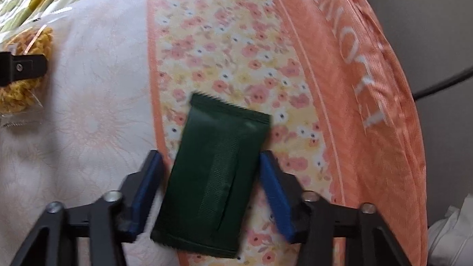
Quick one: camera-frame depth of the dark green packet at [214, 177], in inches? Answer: The depth is 4.2 in.
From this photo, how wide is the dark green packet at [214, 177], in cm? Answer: Close to 4.6 cm.
